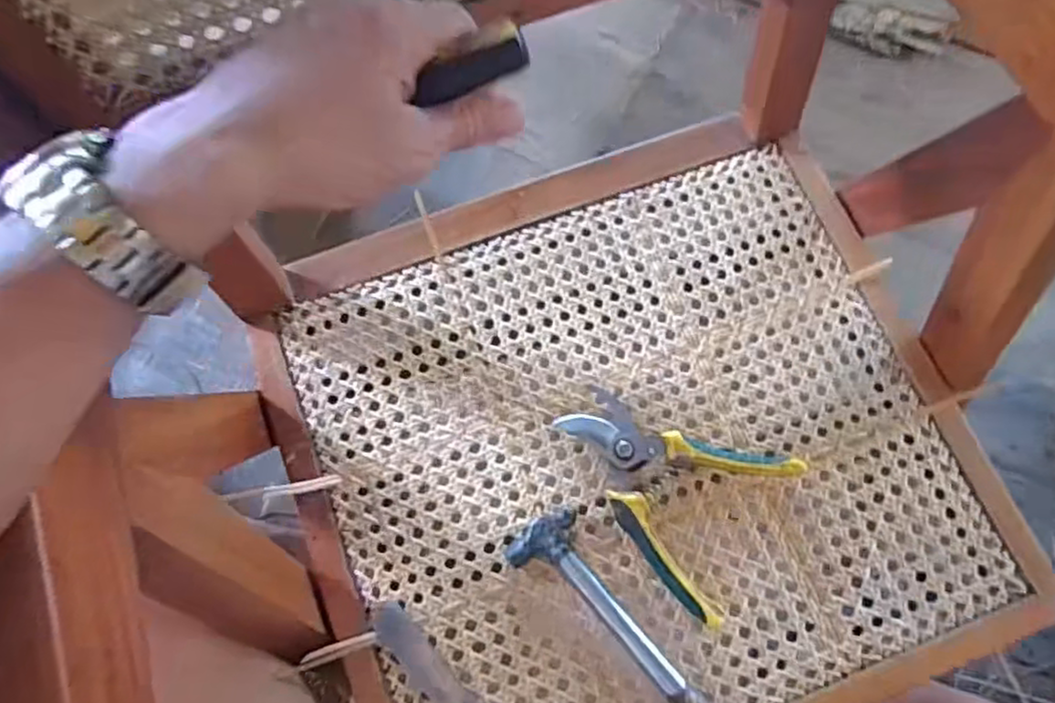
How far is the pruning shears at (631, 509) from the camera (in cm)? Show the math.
Edges: (593, 391), (717, 627)
True span parallel to the image plane ≈ 20.3 cm
Apparent span = √((717 - 593)² + (627 - 391)²) = 267 px
Focal length ≈ 680 px
Distance = focal length · true span / apparent span = 680 · 20.3 / 267 = 51.7 cm
